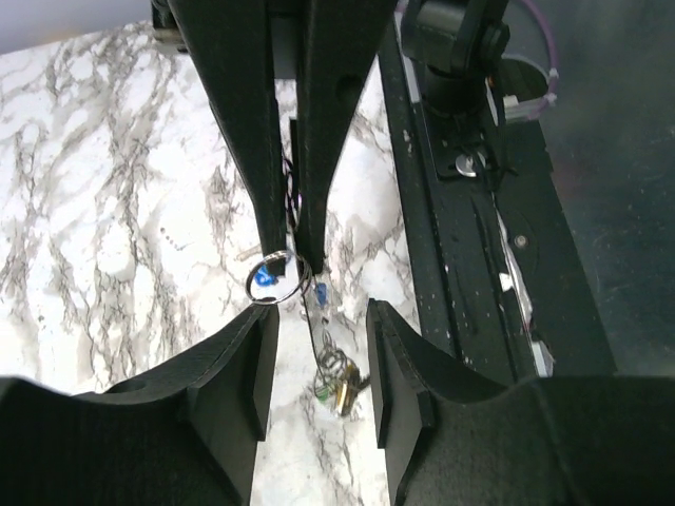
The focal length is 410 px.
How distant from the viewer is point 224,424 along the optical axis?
0.090 meters

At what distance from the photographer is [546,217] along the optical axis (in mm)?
401

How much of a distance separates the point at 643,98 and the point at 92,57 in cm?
73.1

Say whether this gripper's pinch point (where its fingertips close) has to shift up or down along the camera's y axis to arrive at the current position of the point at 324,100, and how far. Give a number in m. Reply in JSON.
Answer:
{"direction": "up", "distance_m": 0.062}

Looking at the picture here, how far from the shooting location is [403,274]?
1.335ft

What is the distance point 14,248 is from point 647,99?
2.450 ft

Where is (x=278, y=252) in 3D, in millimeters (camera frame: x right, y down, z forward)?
(-23, -2, 151)

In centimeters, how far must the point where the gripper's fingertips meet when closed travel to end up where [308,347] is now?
25.9

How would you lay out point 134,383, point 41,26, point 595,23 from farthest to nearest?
point 41,26, point 595,23, point 134,383

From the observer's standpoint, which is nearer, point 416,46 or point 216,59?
point 216,59

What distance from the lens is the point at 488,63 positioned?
0.356 m

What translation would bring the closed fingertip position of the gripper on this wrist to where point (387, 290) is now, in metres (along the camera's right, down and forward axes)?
(0.052, 0.013, 0.255)

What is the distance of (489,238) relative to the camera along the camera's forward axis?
0.405 m

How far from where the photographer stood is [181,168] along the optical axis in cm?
50.6

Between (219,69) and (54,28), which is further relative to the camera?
(54,28)

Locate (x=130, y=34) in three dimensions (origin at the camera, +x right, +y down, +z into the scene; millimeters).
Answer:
(-320, -340, 621)

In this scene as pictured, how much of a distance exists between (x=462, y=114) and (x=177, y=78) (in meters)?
0.388

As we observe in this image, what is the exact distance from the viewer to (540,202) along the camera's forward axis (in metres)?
0.408

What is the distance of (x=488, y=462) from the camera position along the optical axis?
0.046 m

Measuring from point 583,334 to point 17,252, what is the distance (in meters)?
0.633

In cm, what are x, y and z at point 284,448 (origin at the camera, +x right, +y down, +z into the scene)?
(-5.1, 17.0, 36.8)

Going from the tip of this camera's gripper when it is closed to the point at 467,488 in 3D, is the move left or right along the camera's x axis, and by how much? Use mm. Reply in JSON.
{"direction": "right", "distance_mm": 23}

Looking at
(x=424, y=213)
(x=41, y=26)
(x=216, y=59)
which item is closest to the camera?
(x=216, y=59)

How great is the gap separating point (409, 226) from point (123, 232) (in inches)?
13.10

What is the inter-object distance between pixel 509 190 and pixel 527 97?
0.121m

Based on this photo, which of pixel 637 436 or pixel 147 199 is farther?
pixel 147 199

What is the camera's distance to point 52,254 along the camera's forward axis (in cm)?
49.3
